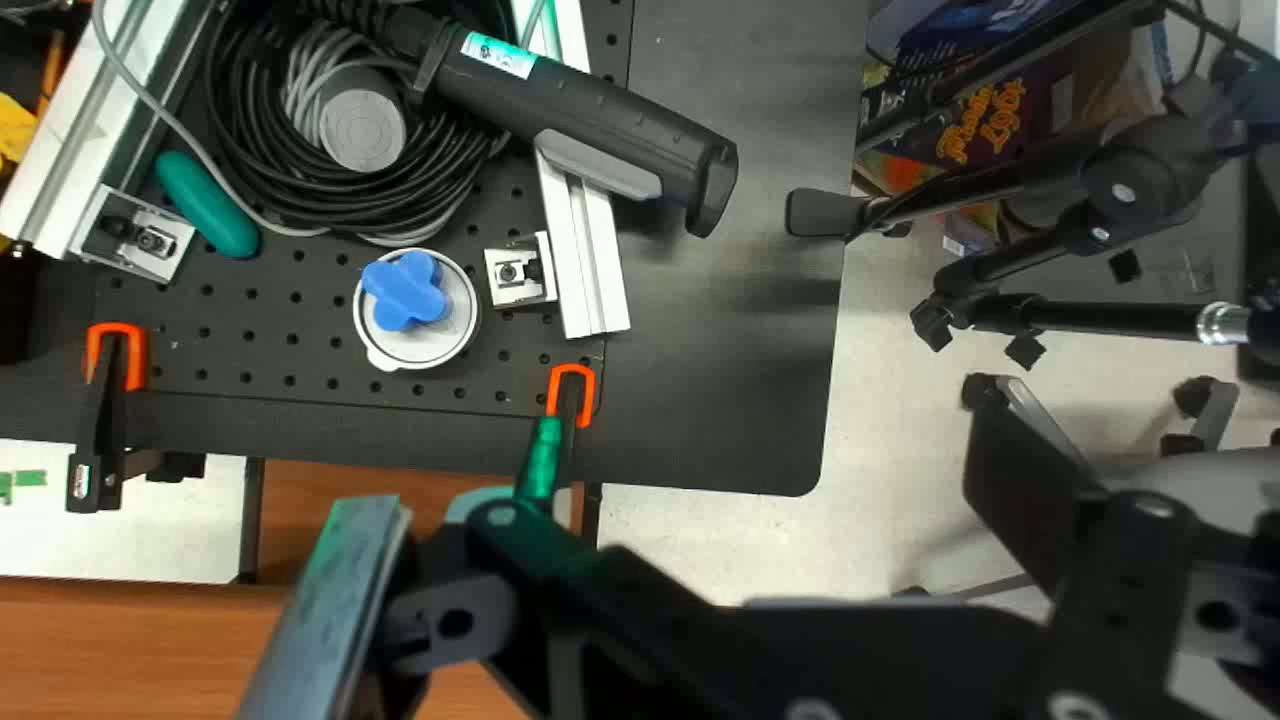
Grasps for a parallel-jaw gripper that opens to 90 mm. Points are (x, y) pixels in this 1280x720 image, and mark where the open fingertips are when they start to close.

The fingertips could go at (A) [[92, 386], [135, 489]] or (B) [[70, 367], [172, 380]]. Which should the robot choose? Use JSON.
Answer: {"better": "B", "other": "finger_hits_object"}

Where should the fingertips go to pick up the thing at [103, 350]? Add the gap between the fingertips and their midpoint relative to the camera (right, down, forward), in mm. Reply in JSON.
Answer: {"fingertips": [[71, 393], [170, 411]], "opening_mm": 53, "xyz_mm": [-307, 23, 432]}

